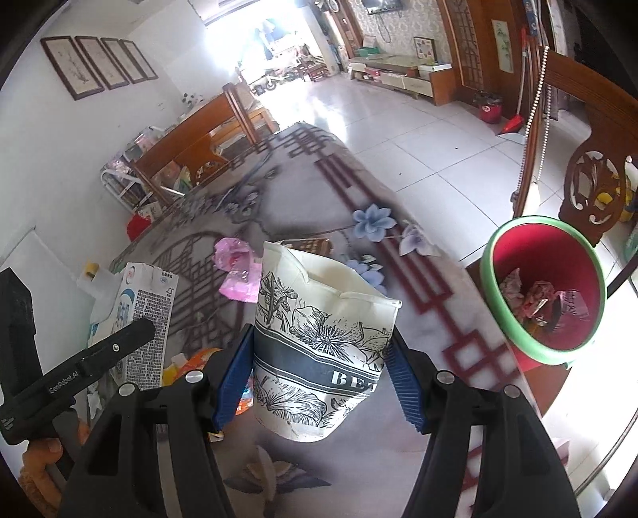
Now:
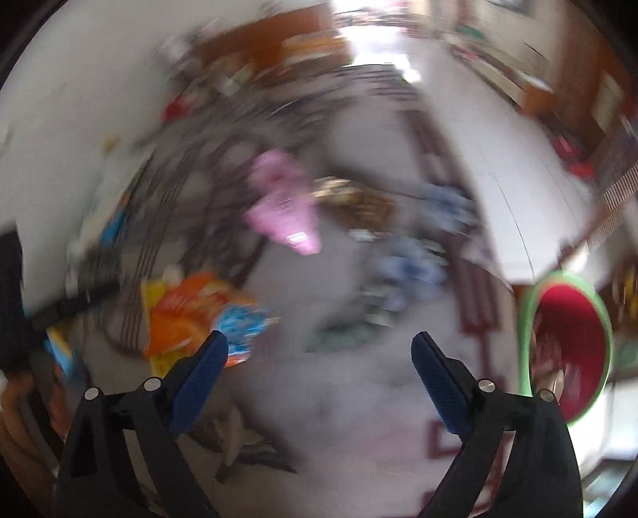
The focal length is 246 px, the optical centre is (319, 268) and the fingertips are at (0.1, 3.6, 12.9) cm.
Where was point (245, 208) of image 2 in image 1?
[217, 289]
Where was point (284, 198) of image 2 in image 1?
[242, 272]
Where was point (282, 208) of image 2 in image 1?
[242, 280]
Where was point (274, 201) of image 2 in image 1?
[235, 277]
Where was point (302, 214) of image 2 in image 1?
[256, 279]
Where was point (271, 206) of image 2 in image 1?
[232, 280]
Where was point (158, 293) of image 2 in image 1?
[171, 373]
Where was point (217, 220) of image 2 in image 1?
[201, 308]
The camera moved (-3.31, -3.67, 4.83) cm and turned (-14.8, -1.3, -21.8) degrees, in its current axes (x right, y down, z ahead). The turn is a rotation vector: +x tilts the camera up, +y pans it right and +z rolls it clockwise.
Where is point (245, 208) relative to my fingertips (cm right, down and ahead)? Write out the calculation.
Same point in image 1: (217, 289)
Lens distortion: too large to triangulate
Estimated depth ≈ 30.3 cm
Right of the camera ≈ -9.6 cm
Down from the camera ≈ -7.9 cm
From the fingertips = (right, down, depth) − fingertips = (-9.6, -7.9, 30.3) − (0.1, 3.6, 12.9) = (-9.7, -11.5, 17.4) cm
Between the fingers? no
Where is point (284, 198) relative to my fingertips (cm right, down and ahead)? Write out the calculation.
Same point in image 1: (242, 272)
Lens distortion: too large to triangulate
Estimated depth ≈ 24.0 cm
Right of the camera ≈ -3.5 cm
Down from the camera ≈ -7.1 cm
From the fingertips = (right, down, depth) − fingertips = (-3.5, -7.1, 24.0) − (0.1, 3.6, 12.9) = (-3.6, -10.7, 11.1) cm
Between the fingers? no
